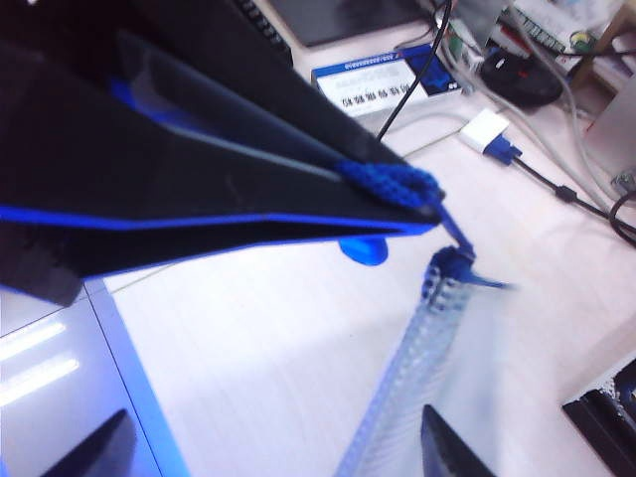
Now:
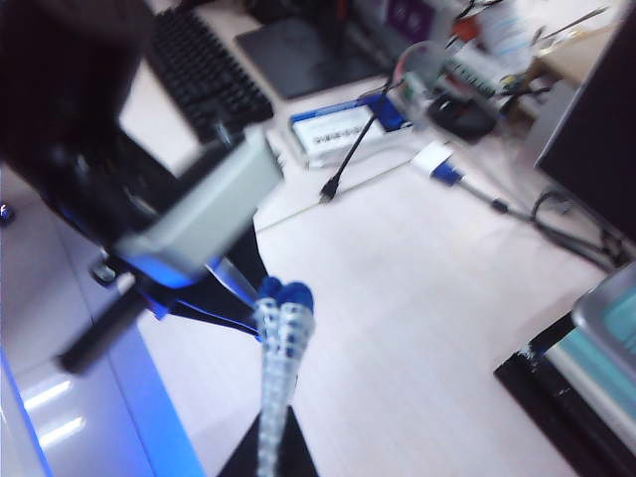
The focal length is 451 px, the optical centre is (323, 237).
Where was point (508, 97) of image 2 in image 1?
[578, 58]
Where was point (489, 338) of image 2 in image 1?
[555, 361]
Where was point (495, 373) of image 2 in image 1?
[564, 407]
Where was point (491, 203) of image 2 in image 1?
[556, 189]
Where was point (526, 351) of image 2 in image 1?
[608, 390]
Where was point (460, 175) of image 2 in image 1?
[519, 152]
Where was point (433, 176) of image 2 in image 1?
[487, 151]
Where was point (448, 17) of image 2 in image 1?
out of view
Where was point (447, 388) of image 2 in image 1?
[507, 424]
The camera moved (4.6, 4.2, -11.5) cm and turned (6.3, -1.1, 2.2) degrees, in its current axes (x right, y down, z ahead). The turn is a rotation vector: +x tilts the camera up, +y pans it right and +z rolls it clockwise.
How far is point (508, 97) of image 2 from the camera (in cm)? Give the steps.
In image 1: (578, 58)
Lens distortion: small
Corrected for the turn = (578, 58) rotated by (-6.3, 1.1, -2.2) degrees = (574, 102)
Shift in x = 574 − 508 = 66 px
Pixels from centre = 574 − 323 = 251 px
Depth = (focal length × move right − pixels from centre × move ahead) ÷ shift = (451 × 4.6 − 251 × (-11.5)) ÷ 66 = (2074.6 − (-2886.5)) ÷ 66 = 4961.1 ÷ 66 = 75.2 cm
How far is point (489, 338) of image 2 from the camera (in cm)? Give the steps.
In image 1: (555, 361)
Lens distortion: small
Corrected for the turn = (555, 361) rotated by (-6.3, 1.1, -2.2) degrees = (581, 408)
Shift in x = 581 − 489 = 92 px
Pixels from centre = 581 − 323 = 258 px
Depth = (focal length × move right − pixels from centre × move ahead) ÷ shift = (451 × 4.6 − 258 × (-11.5)) ÷ 92 = (2074.6 − (-2967)) ÷ 92 = 5041.6 ÷ 92 = 54.8 cm
